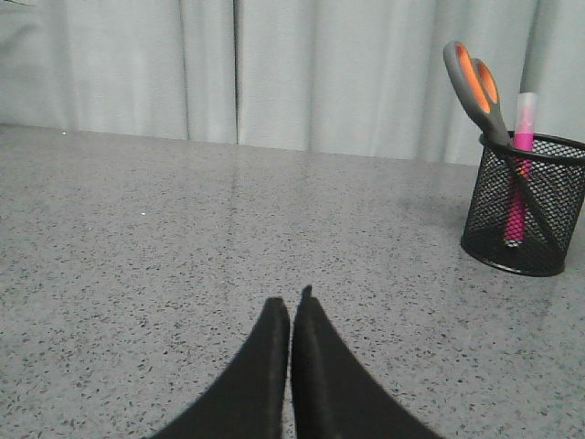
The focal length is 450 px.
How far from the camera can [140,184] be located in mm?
482

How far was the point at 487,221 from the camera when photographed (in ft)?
1.225

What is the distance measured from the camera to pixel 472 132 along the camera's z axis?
0.647 metres

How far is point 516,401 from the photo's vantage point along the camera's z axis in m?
0.232

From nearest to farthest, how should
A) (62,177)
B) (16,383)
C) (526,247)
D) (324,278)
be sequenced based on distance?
(16,383), (324,278), (526,247), (62,177)

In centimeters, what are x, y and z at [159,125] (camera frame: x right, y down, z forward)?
(-19.2, -10.8, 64.9)

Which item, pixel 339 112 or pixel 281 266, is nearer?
pixel 281 266

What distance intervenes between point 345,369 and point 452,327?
0.758 ft

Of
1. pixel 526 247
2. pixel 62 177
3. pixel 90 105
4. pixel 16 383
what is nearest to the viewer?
pixel 16 383

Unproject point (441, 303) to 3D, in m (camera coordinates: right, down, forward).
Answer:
(0.102, 0.070, 0.312)

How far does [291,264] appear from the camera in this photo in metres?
0.344

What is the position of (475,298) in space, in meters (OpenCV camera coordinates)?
(0.129, 0.069, 0.320)

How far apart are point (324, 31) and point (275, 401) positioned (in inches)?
24.52

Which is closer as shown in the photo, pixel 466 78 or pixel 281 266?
pixel 281 266

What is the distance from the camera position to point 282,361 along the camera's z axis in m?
0.082

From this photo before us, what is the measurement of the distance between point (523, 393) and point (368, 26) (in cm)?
50.1

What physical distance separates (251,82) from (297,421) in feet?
1.859

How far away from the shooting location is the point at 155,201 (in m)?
0.440

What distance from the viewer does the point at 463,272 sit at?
0.355 meters

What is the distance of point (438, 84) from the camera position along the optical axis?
642mm

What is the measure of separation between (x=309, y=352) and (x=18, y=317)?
244 millimetres

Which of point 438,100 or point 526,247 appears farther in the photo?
point 438,100

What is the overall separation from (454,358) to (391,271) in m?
0.097
